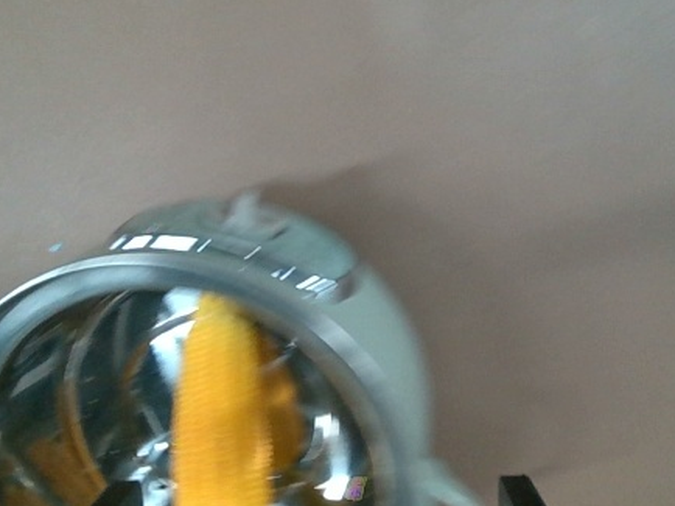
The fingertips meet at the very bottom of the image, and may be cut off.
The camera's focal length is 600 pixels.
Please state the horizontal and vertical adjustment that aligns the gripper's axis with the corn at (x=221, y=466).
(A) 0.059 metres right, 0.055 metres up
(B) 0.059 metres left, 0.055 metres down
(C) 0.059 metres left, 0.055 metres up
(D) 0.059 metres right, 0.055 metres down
B
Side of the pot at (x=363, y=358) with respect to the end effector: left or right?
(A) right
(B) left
A
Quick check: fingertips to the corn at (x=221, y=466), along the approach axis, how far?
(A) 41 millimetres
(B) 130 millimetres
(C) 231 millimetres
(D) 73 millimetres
B
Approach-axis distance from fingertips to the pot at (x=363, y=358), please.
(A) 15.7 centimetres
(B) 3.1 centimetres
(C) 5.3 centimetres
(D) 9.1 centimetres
D
